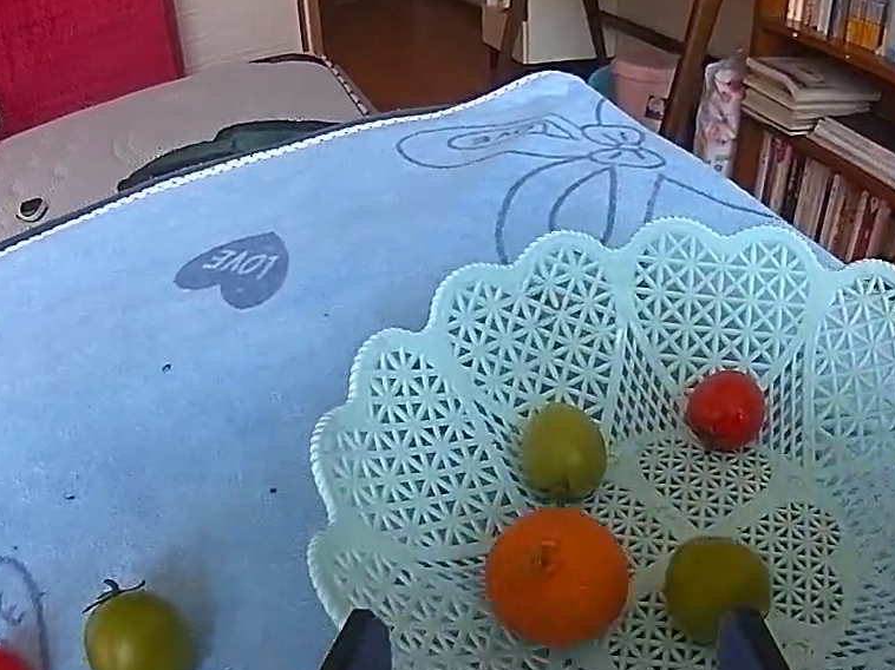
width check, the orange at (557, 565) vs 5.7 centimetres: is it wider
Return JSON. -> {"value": false}
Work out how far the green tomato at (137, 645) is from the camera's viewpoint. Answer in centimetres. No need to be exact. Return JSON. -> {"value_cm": 17}
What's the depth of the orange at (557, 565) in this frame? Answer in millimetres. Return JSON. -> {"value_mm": 190}
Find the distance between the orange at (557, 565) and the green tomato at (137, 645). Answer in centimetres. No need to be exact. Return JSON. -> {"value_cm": 12}
